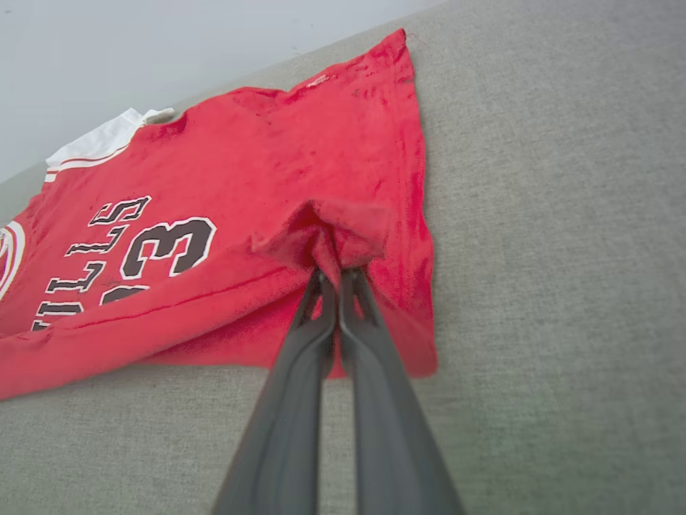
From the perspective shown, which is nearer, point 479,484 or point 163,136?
point 479,484

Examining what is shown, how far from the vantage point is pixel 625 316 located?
137 millimetres

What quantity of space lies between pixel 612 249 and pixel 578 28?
17.8 centimetres

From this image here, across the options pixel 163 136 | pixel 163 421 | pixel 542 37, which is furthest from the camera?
pixel 163 136

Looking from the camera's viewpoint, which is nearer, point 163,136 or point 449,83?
point 449,83

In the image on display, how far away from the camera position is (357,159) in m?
0.22

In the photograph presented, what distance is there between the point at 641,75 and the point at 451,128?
10.6cm

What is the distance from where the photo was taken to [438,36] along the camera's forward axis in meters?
0.28

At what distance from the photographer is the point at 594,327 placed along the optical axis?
0.14 m

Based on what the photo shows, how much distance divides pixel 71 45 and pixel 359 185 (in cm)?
61.4

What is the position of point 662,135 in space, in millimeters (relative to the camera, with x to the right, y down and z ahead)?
(157, -60, 168)

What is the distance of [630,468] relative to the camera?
0.12 meters

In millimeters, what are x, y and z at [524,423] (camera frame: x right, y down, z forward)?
(68, 62, 132)

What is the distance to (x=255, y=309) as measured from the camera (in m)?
0.16

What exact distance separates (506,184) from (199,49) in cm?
54.1

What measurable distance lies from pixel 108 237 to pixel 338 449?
247mm

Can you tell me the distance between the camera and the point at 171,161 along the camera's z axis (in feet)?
1.00

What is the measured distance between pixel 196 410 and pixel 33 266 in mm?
241

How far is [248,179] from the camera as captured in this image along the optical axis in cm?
24.5

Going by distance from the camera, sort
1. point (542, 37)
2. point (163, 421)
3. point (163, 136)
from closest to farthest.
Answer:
point (163, 421)
point (542, 37)
point (163, 136)

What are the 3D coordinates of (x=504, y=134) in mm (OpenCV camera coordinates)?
(92, -70, 199)

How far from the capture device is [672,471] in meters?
0.11
